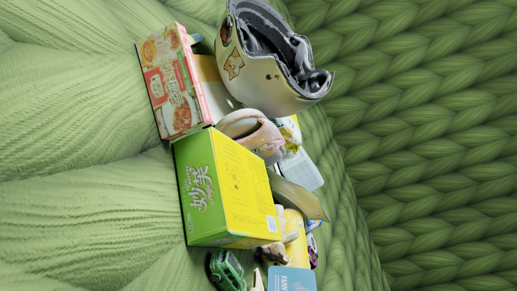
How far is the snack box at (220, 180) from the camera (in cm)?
59.4
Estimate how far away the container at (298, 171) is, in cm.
103.2
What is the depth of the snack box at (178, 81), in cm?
52.8
